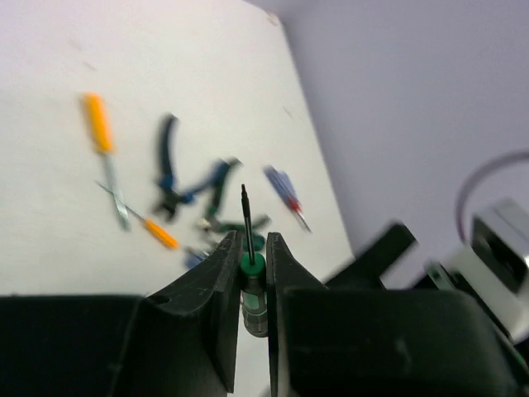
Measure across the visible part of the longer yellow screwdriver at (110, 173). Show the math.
Real size ≈ 15.5 cm
Opposite edges: (92, 94), (124, 229)
Size in pixels = √((124 − 92)² + (229 − 94)²) = 139 px
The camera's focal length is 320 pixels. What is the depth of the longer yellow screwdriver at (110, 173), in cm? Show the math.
Distance from the camera = focal length × real size ÷ size in pixels = 320 × 15.5 ÷ 139 = 35.7 cm
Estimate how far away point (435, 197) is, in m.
0.716
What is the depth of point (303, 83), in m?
0.843
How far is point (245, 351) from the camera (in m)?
0.464
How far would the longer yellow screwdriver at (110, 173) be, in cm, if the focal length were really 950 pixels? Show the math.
Distance from the camera = focal length × real size ÷ size in pixels = 950 × 15.5 ÷ 139 = 105.9 cm
